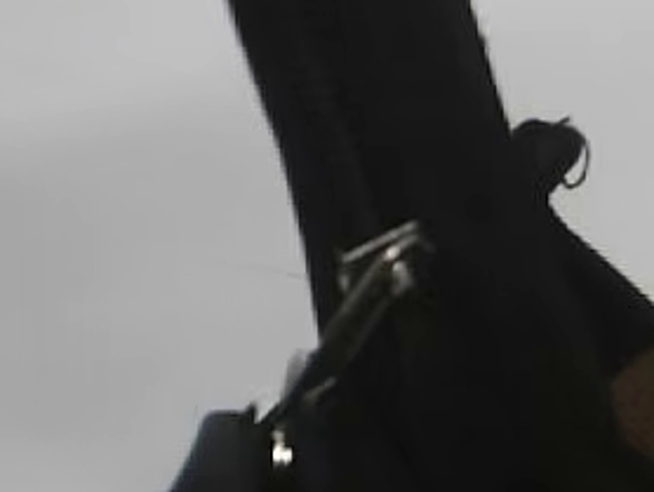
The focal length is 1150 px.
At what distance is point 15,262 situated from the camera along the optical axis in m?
0.34

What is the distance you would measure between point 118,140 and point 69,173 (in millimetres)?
20

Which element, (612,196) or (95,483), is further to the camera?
(612,196)

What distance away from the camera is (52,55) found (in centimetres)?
38.0

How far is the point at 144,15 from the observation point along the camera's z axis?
1.294ft

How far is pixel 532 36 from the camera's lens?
0.42 meters

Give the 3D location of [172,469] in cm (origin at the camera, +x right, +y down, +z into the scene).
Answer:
(-4.3, 6.3, 32.3)

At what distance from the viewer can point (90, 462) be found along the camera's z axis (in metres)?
0.32

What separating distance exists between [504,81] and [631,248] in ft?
0.24

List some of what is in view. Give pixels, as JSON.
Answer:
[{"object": "zipper", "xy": [377, 271]}]

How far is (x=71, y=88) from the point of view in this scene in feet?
1.23

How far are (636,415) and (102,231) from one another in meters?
0.22

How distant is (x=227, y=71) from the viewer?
0.39m

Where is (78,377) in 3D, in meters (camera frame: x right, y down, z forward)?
(-0.072, 0.038, 0.331)

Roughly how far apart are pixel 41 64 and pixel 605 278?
0.26 metres

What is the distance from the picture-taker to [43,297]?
340 mm

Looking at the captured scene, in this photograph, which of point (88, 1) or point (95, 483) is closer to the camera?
point (95, 483)
